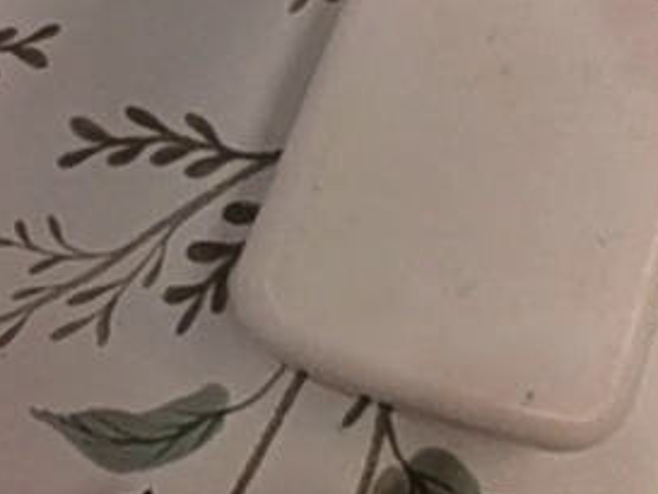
In this picture, how far from the camera is the surface at (637, 131)? Use millimeters. Tell me briefly.
About 104 mm.
Let me know the depth of the surface at (577, 451). Use millimeters. Tell me briefly.
103 mm from the camera.
Depth reading at the surface at (331, 121)? Use millimeters. Tell me briefly.
It's about 105 mm away.
How far does the surface at (524, 145) sit from the surface at (577, 451)? Use millimeters. Tell me briefly.
About 41 mm.
What depth does the camera see the surface at (6, 463) at? Use millimeters. Tell me briefly.
113 mm.
Guess how far the surface at (239, 196) is from the lens. Use millimeters. Tell me briefly.
Maybe 121 mm.
